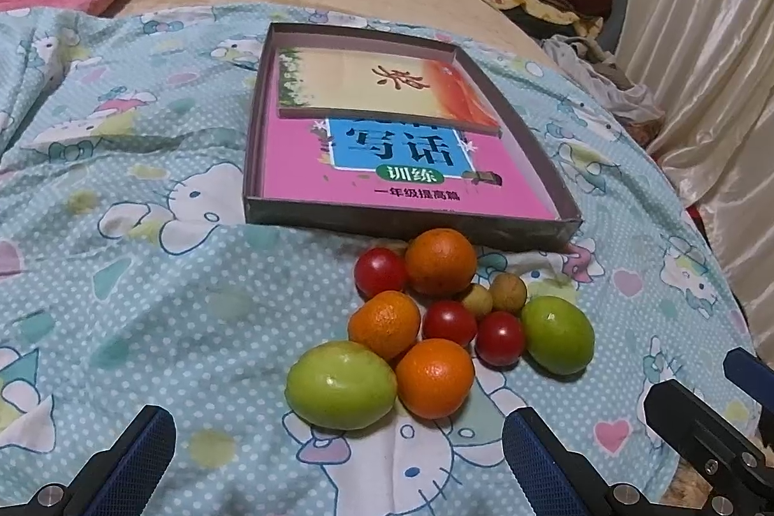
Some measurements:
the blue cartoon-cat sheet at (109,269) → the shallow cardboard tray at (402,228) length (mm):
169
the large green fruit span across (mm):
49
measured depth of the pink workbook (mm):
270
